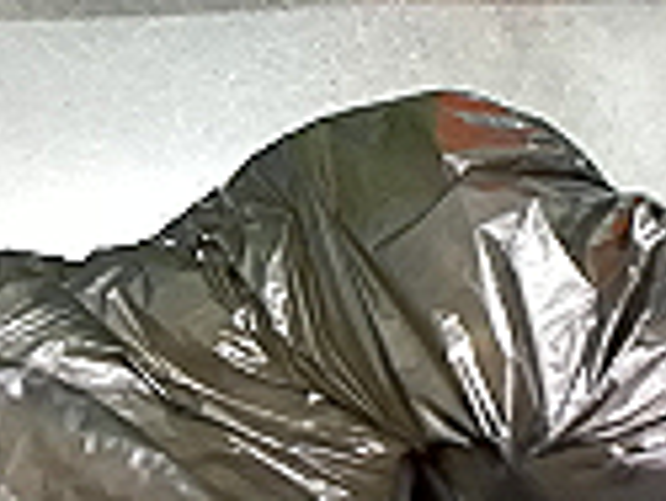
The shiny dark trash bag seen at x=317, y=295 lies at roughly 5.2 in from the camera.
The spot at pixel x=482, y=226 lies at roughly 4.8 in from the camera.
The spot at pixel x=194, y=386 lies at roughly 5.3 in from the camera.
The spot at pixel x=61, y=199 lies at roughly 21.3 in from the camera.
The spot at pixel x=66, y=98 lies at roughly 22.2 in from the camera.
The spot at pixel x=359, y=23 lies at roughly 29.0 in from the camera.
